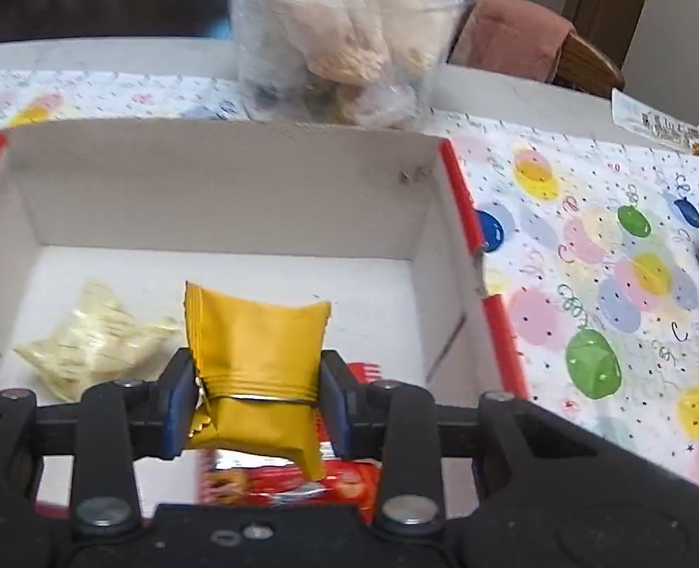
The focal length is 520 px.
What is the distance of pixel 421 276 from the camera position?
12.96 inches

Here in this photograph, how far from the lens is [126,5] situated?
6.966 feet

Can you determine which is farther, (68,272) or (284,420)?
(68,272)

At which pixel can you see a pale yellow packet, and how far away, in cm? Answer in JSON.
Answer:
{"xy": [96, 344], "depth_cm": 24.0}

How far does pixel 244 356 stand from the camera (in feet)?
0.413

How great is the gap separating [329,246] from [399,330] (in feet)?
0.238

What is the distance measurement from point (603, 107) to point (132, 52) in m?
0.567

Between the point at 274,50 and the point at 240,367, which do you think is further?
the point at 274,50

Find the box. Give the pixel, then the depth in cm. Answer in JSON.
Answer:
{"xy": [229, 177], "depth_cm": 29.7}

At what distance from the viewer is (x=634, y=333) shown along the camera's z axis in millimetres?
348

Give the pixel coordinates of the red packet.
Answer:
[292,484]

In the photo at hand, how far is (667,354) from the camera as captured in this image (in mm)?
340

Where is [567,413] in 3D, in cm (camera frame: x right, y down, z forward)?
(13.8, 8.1, 29.9)

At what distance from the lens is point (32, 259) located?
1.010ft

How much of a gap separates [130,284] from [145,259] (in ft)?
0.071

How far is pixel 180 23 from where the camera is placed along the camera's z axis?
202.9 cm

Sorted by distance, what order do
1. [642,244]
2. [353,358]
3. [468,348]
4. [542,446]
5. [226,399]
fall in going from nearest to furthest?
[542,446] < [226,399] < [468,348] < [353,358] < [642,244]

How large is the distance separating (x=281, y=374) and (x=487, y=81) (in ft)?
1.738

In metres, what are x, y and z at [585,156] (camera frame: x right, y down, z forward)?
(0.245, -0.122, 0.483)

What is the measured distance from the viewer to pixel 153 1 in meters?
2.170
